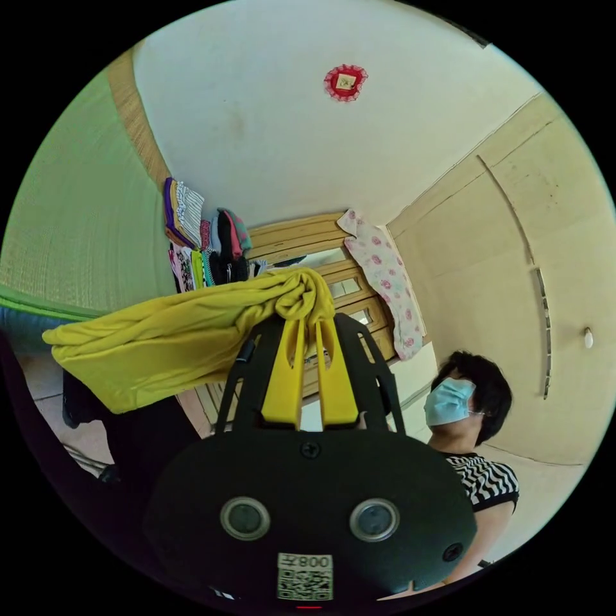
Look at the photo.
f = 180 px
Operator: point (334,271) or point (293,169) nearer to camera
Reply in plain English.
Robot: The closer one is point (293,169).
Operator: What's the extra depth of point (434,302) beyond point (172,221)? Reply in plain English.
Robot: That's about 5.8 ft.
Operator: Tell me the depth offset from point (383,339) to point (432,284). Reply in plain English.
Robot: 1.3 ft behind.
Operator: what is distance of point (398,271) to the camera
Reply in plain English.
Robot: Around 7.2 ft.
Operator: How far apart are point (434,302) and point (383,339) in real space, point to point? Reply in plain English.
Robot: I get 4.3 ft.
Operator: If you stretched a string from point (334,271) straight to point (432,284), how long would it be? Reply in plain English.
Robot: They're about 5.6 ft apart.
